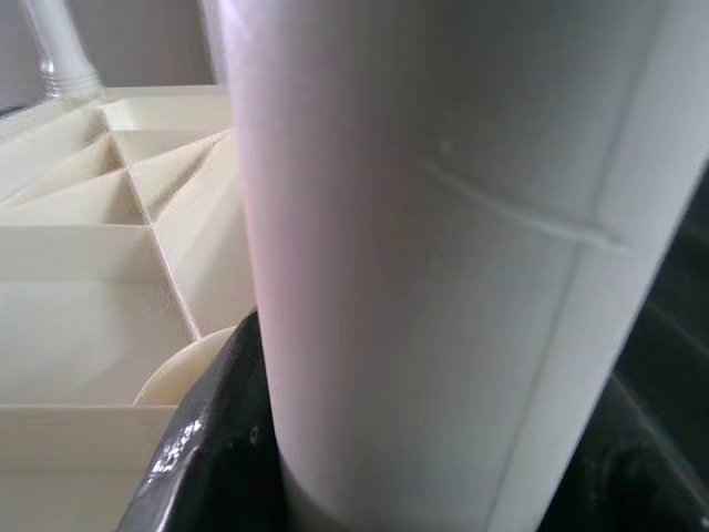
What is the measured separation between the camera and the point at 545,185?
0.147 ft

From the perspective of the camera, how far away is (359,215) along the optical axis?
0.05m

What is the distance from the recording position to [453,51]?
40 millimetres

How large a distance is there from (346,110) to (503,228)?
20mm

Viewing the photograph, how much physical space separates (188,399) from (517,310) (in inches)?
1.82

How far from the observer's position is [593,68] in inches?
1.58

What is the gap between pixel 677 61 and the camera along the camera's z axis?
0.04 meters

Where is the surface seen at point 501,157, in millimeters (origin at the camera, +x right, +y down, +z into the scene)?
(14, -10, 44)

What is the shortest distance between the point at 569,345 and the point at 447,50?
38mm

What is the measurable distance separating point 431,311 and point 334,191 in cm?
1.8

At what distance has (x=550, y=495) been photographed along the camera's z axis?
0.06 metres

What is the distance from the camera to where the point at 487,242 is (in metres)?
0.05

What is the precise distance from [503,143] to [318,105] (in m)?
0.02

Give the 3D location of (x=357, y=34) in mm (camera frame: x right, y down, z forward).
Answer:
(0, -20, 40)

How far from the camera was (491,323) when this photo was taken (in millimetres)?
52

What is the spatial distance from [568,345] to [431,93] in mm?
35

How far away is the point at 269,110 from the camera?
4.7 centimetres

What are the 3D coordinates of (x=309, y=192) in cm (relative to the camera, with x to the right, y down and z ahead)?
(-0.5, -0.7, 4.8)
